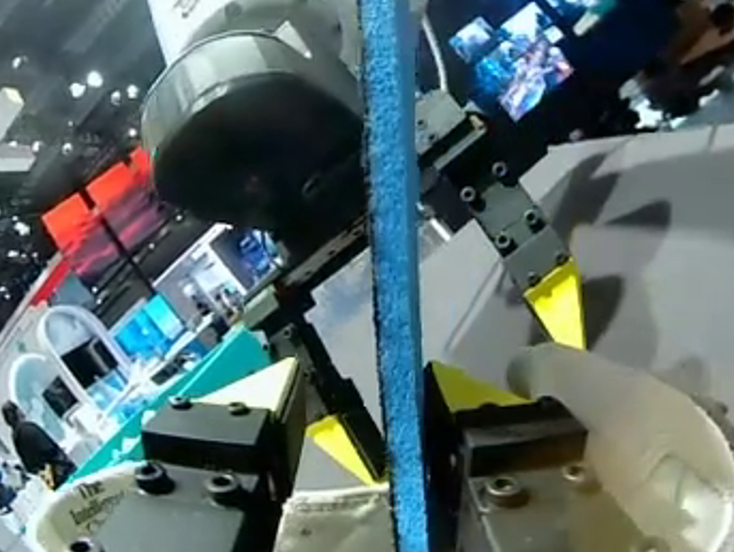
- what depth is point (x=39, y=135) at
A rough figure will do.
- Roughly 5.1 m.
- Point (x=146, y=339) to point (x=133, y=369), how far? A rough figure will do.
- Roughly 0.6 m.
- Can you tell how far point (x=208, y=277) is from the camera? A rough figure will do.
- Roughly 6.8 m.
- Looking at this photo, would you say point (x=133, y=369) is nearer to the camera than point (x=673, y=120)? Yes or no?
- No.
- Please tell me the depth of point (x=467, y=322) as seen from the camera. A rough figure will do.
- Roughly 0.5 m.
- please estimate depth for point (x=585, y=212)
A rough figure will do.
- Roughly 0.5 m.
